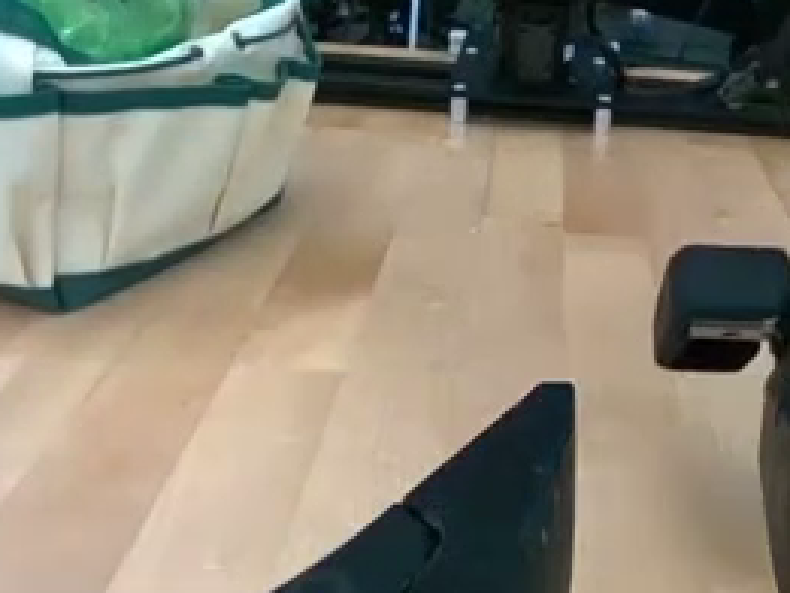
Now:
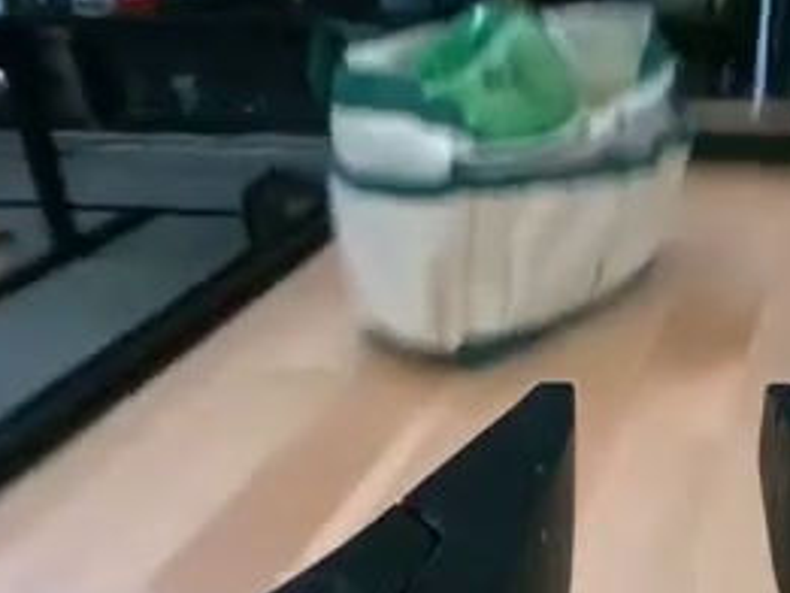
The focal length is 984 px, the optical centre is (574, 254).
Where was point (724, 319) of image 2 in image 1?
[350, 259]
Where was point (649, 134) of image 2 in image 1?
[271, 60]
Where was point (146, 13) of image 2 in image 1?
out of view
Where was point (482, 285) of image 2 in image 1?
[76, 218]
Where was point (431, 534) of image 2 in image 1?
on the gripper
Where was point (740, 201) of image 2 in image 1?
[379, 140]
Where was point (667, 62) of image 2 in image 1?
out of view
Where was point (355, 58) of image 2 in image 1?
out of view
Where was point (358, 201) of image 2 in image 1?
out of view
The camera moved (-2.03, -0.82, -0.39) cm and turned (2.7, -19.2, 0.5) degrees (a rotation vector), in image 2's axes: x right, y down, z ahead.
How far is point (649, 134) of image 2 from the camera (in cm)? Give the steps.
Same point in image 1: (271, 60)
Lens distortion: small
Without the rotation = (271, 60) rotated by (-2.7, 19.2, -0.5) degrees = (609, 117)
Shift in x = 609 − 649 = -40 px
Pixels from centre = 609 − 574 = 35 px
Depth = (focal length × move right − pixels from centre × move ahead) ÷ shift = (984 × (-2.03) − 35 × (-0.39)) ÷ (-40) = (-1997.52 − (-13.65)) ÷ (-40) = -1983.87 ÷ (-40) = 49.6 cm
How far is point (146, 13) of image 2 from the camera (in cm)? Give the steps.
Same point in image 1: out of view, so can't triangulate
Depth ≈ 228.9 cm
